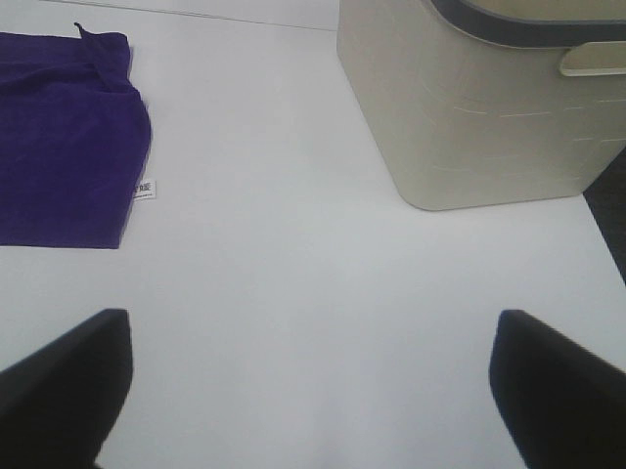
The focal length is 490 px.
The spot at (331, 21) has a depth from the camera of 0.705m.
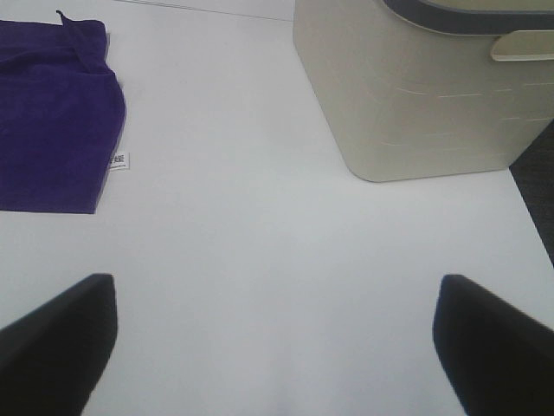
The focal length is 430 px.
The spot at (403, 67) has a depth from the camera of 0.367m.
